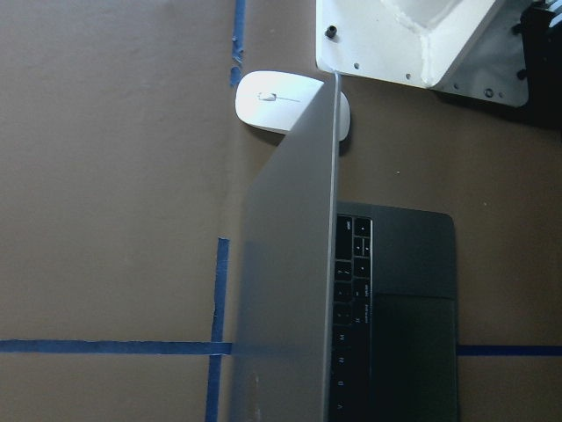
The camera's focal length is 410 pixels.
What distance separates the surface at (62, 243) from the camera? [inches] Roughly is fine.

13in

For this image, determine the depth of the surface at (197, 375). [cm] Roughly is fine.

33cm

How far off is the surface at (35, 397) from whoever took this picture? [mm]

294mm

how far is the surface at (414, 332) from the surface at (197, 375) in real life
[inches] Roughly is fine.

8in

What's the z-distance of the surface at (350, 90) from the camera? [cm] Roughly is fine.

41cm

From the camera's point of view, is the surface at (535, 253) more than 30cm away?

yes

